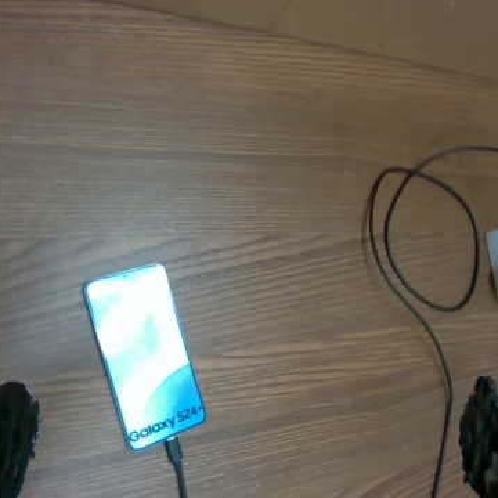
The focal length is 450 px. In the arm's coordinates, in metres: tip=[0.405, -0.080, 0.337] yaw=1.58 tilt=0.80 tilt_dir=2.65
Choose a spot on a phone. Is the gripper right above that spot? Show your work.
Phone: at (137, 327)
Going straight down, the gripper lands at: (82, 366)
Error right in the picture ≈ 0.044 m
Error up in the picture ≈ 0.036 m
Picture right, in the arm's axes = (cos(yaw), sin(yaw)) = (cos(1.58), sin(1.58)) = (-0.009, 1.000)
Picture up, in the arm's axes = (-sin(yaw), cos(yaw)) = (-1.000, -0.009)
Move = error right × picture right + error up × picture up = 0.044 × (-0.009, 1.000) + 0.036 × (-1.000, -0.009) = (-0.036, 0.044) m
Target = tip + move = (0.405, -0.080) + (-0.036, 0.044) = (0.369, -0.036) m
Distance to move = √((-0.036)² + 0.044²) = 0.057 m
Lined up (within 0.02 m)? 0.057 ≥ 0.02, so no
